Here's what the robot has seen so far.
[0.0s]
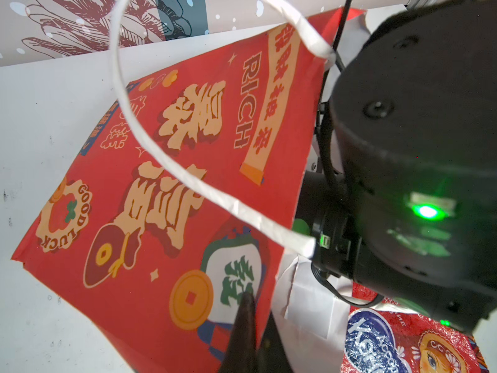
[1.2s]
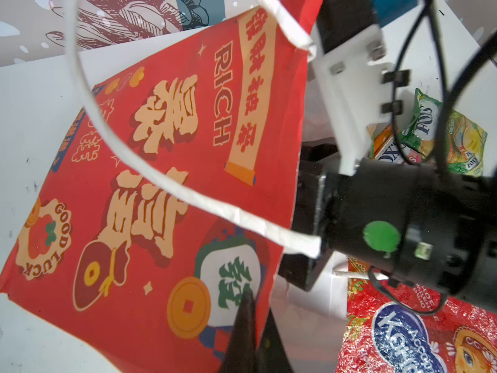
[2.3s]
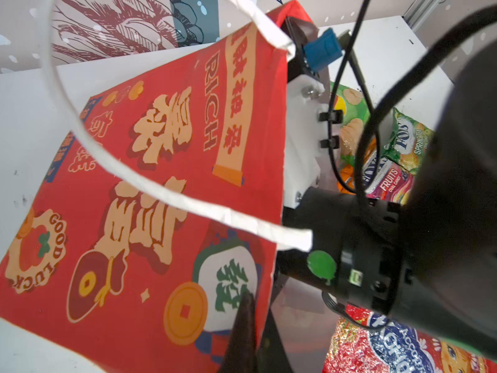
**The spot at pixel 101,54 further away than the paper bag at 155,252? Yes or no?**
yes

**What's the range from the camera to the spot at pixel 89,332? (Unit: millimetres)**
135

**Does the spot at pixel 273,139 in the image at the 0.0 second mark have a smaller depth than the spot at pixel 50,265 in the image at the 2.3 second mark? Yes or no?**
yes

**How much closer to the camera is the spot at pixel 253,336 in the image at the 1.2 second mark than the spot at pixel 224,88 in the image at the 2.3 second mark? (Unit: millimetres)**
55

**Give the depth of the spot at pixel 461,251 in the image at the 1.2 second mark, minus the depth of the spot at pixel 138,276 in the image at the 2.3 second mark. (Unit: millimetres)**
-41

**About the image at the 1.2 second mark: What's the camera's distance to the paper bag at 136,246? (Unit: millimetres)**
134

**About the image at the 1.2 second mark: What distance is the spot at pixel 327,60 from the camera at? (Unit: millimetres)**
105

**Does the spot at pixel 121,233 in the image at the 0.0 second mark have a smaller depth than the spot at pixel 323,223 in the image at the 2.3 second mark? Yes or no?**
no

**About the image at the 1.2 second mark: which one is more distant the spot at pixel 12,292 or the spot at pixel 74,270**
spot at pixel 12,292

